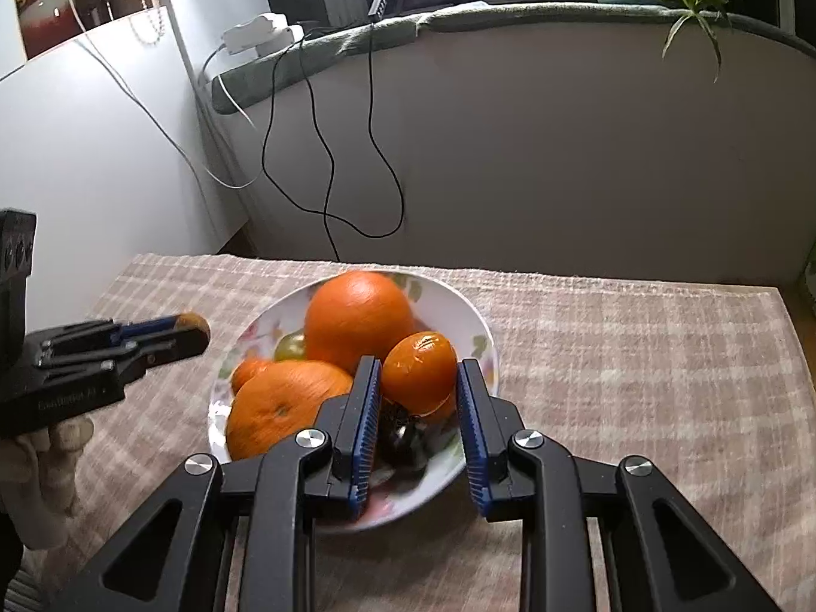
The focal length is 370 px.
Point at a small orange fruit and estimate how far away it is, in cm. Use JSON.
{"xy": [419, 371], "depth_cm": 11.0}
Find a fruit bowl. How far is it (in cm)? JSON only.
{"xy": [440, 309], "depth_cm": 23.2}
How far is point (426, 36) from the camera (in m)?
0.418
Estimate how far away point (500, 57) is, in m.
0.412
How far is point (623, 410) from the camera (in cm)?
17.6
